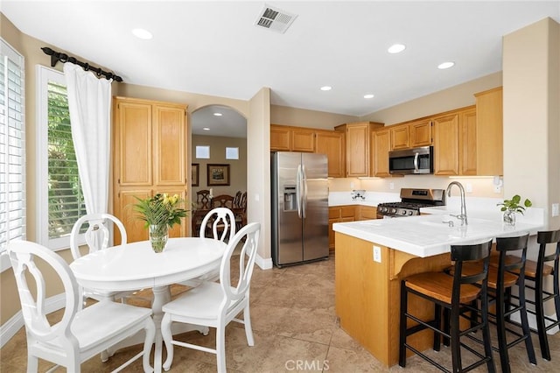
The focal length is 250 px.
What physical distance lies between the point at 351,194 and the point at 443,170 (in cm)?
190

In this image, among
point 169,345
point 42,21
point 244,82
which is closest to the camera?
point 169,345

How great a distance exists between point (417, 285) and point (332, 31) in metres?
2.20

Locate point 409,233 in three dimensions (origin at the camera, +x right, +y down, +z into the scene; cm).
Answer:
(95, 35, 186)

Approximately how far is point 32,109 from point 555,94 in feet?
15.6

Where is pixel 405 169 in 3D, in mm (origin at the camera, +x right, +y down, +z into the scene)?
(2021, -275, 4059)

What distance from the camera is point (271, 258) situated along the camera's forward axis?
3994mm

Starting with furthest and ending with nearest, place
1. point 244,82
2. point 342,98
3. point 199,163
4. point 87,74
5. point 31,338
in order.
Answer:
point 199,163 > point 342,98 > point 244,82 > point 87,74 > point 31,338

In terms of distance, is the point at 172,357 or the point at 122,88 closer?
the point at 172,357

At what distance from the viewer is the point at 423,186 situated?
163 inches

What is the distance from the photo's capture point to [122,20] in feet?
6.97

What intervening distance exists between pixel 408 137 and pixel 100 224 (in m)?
4.28

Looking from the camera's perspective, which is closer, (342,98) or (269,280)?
(269,280)

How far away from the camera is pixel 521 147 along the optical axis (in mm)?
2248

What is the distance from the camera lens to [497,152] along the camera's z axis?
2.80m

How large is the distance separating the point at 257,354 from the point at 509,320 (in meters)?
2.31

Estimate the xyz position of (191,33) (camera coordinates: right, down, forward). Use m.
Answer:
(-0.82, -1.40, 2.32)

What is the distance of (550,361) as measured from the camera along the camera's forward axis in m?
1.82

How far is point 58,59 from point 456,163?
4.85 metres

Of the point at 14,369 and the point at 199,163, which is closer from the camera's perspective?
the point at 14,369

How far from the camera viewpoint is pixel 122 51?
8.72ft

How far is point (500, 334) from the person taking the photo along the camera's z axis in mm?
1641

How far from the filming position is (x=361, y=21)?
215 centimetres
